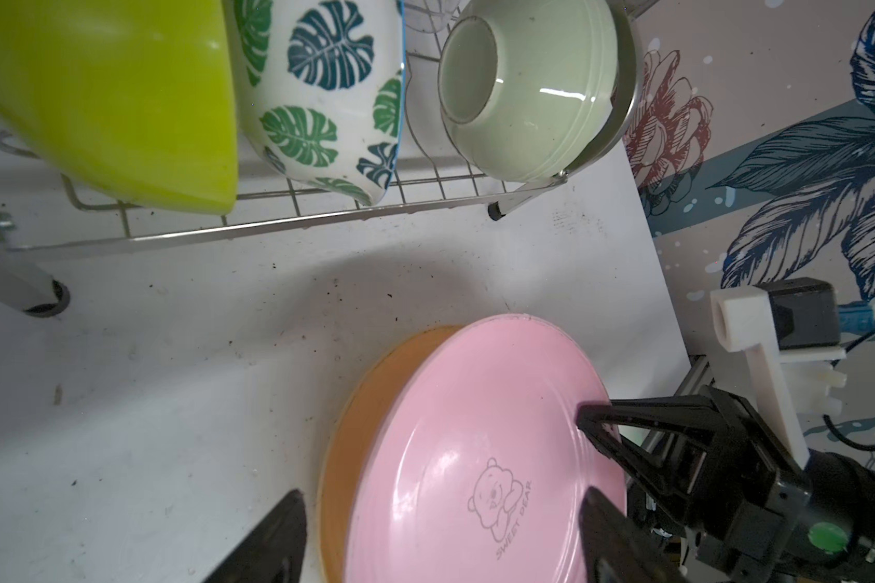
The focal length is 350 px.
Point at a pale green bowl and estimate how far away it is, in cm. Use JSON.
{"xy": [528, 61], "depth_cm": 18.6}
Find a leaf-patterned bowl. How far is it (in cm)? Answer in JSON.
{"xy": [316, 53], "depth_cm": 10.7}
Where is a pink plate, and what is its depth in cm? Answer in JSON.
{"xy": [482, 465], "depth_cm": 20.7}
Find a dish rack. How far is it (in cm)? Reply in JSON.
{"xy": [26, 214], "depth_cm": 15.6}
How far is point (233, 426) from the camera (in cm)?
19.0
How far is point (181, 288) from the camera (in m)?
0.186
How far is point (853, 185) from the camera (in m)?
0.447
